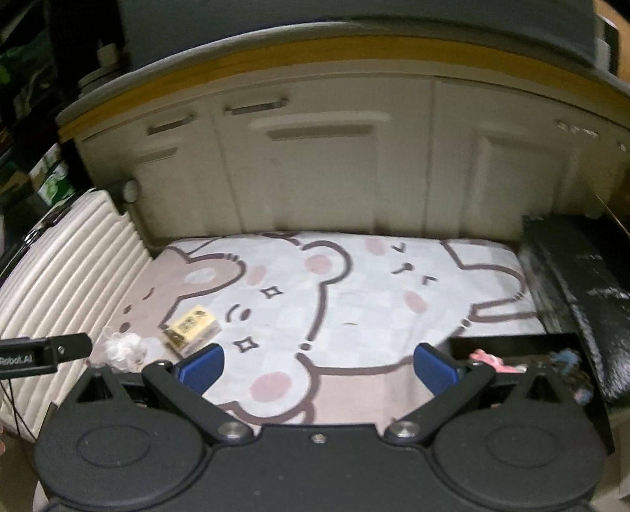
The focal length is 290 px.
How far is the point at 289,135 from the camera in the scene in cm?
42.8

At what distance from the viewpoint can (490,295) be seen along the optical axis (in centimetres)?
40.7

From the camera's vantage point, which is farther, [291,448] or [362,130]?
[362,130]

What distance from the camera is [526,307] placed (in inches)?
15.13

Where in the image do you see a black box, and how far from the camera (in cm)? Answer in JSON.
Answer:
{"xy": [524, 347], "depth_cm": 28.9}

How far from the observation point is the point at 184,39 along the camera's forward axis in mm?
291

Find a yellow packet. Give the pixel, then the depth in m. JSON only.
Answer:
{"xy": [193, 326], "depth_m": 0.382}

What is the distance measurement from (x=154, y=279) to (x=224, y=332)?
237 mm

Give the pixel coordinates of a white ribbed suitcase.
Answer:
(67, 271)

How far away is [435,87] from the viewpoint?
0.335 m

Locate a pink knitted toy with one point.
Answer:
(490, 358)

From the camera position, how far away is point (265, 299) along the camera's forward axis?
0.446m

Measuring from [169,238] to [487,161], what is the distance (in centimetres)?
67.0

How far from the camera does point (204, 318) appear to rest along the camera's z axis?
0.393m

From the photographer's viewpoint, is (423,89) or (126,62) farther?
(126,62)

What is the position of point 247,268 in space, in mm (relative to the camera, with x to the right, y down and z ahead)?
(-130, -9, 508)

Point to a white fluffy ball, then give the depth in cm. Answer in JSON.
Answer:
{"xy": [122, 349], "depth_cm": 33.5}

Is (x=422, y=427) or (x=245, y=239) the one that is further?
(x=245, y=239)

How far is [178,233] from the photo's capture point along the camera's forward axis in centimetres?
60.7

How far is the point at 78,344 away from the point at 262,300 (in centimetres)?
30.1

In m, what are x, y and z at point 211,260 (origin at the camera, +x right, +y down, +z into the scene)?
(-0.210, -0.025, 0.534)

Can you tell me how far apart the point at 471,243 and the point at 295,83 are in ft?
1.339

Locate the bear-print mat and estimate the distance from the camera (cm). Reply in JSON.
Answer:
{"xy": [354, 292], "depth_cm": 44.2}
